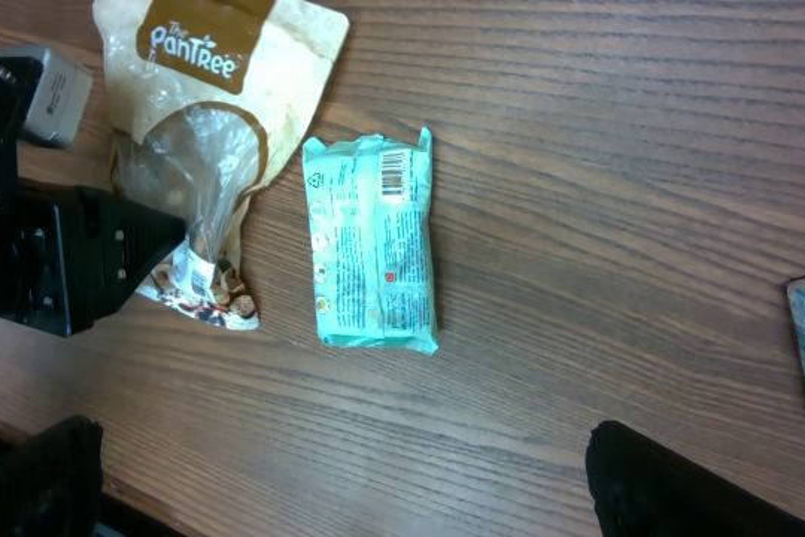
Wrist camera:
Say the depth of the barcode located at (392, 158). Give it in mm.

268 mm.

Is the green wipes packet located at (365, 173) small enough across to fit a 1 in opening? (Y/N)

N.

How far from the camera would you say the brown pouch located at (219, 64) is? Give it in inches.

11.3 in.

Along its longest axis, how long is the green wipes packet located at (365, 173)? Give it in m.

0.125 m.

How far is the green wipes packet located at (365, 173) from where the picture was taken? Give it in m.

0.273 m.

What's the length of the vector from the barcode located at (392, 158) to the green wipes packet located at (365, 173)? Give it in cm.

1.7 cm.

